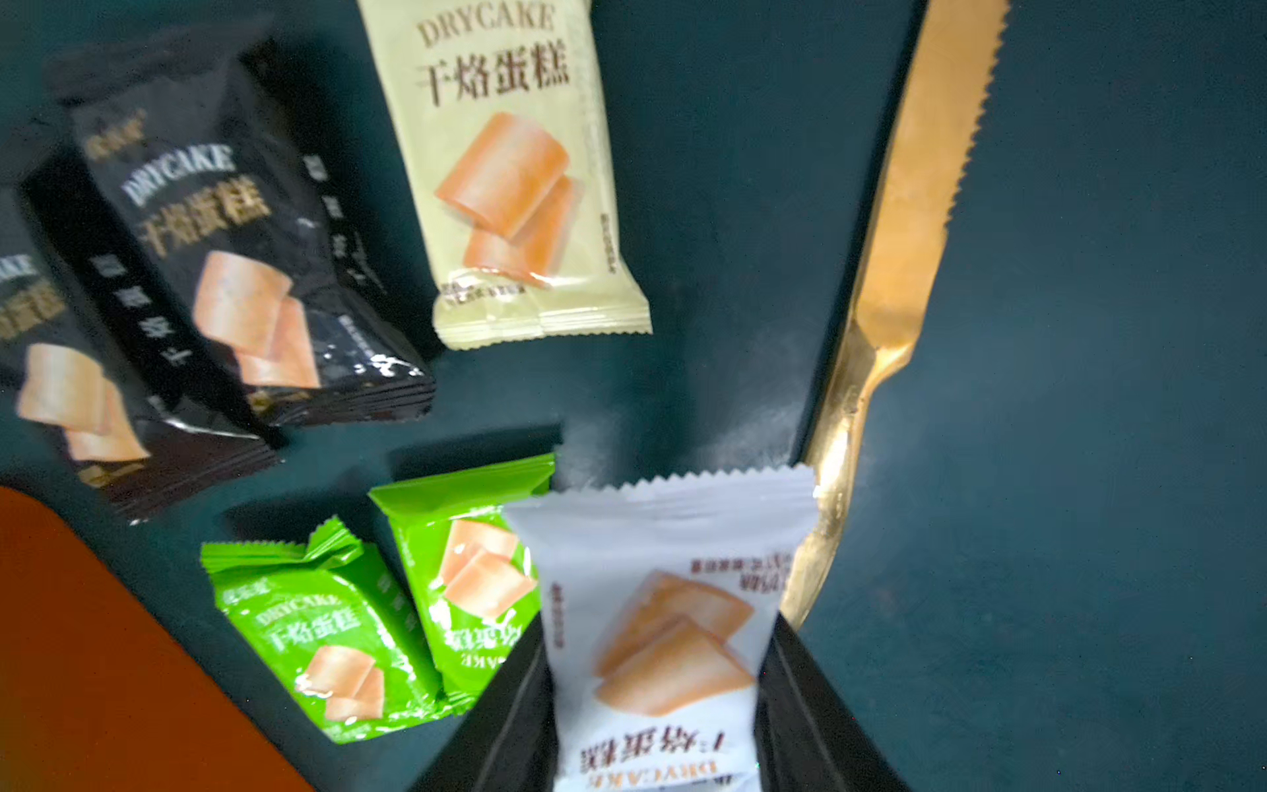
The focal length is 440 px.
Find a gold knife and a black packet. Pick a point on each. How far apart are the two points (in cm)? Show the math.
Gold knife: pixel (961, 34), depth ≈ 9.8 cm
Black packet: pixel (204, 177), depth ≈ 9.2 cm
Difference across the image ≈ 16.4 cm
Depth difference = 9.8 - 9.2 = 0.6 cm
Distance = √(difference across the image² + depth difference²) = √(16.4² + 0.6²) = 16.4 cm
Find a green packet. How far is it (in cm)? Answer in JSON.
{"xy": [314, 603], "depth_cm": 13.5}
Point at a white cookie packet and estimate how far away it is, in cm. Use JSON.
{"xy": [666, 556], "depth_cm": 6.8}
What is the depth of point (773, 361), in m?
0.124
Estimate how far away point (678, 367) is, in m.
0.125
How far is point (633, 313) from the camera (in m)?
0.111
